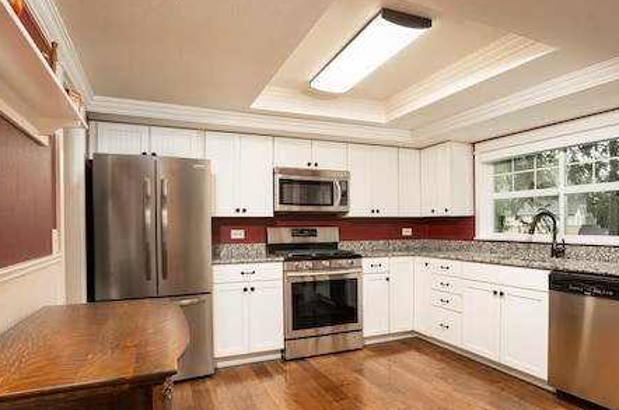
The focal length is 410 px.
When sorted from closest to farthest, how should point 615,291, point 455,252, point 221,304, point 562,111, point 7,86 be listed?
1. point 7,86
2. point 615,291
3. point 562,111
4. point 221,304
5. point 455,252

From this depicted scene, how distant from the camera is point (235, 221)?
430 cm

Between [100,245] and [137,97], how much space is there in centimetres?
119

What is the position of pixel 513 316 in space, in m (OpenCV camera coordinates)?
(1.65, 0.90, 3.05)

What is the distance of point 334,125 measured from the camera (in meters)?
4.12

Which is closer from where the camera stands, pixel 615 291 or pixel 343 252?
pixel 615 291

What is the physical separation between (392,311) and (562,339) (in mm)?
1853

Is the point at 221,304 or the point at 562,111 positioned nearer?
the point at 562,111

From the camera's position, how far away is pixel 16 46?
1.29 m

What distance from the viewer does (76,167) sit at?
327cm

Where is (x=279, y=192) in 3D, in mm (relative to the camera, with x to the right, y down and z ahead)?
(-275, -115, 4144)

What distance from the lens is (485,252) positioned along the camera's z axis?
4073 millimetres

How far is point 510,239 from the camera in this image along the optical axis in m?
3.87

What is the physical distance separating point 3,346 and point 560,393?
3171 millimetres

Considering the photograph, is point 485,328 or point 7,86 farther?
point 485,328

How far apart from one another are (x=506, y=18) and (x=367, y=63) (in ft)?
3.46

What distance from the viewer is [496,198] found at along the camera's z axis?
13.7 feet

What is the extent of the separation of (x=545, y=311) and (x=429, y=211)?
6.41 feet

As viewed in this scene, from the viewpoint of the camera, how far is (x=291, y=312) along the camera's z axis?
3848mm

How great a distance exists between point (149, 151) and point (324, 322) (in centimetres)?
222

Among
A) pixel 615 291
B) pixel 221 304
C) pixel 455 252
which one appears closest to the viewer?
pixel 615 291

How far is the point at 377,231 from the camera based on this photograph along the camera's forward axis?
4.84 meters

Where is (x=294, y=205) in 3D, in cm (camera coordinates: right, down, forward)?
(-13, 1, 420)
